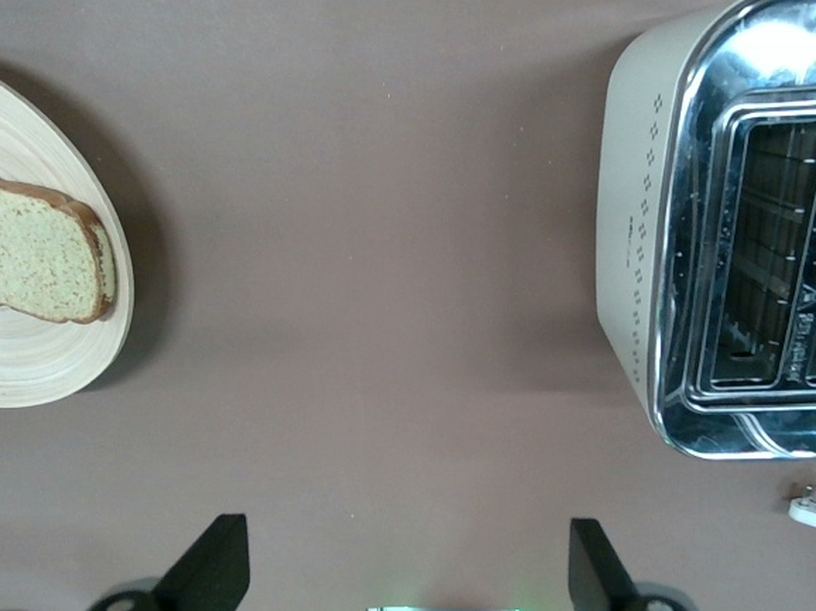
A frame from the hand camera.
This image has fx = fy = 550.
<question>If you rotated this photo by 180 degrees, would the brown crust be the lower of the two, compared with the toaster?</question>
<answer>no</answer>
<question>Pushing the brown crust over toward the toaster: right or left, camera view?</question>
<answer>right</answer>
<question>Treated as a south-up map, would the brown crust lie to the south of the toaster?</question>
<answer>no</answer>
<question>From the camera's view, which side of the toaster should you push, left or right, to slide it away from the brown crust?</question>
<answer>left</answer>
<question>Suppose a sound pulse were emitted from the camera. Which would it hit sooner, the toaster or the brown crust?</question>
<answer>the toaster</answer>
